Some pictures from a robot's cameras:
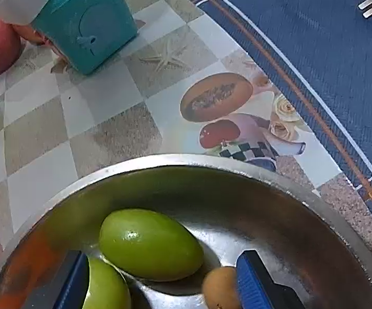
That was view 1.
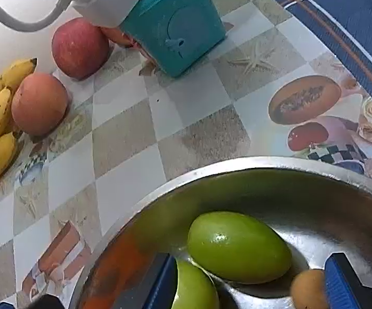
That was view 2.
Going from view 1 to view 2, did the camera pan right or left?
Left.
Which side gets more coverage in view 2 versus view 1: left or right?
Left.
